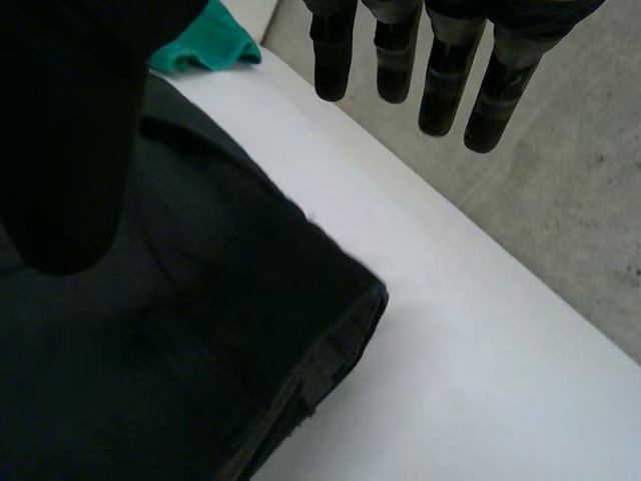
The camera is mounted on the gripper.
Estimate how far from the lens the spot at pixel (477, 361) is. Approximately 10.3 inches.
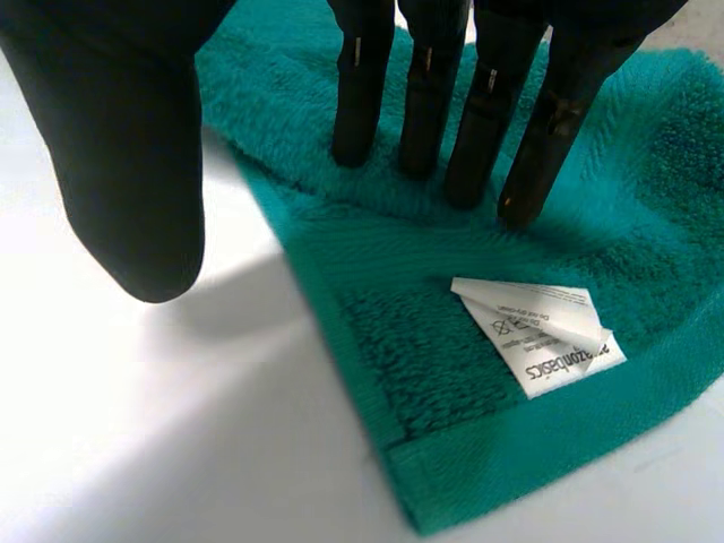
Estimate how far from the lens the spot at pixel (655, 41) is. Approximately 21.3 inches.
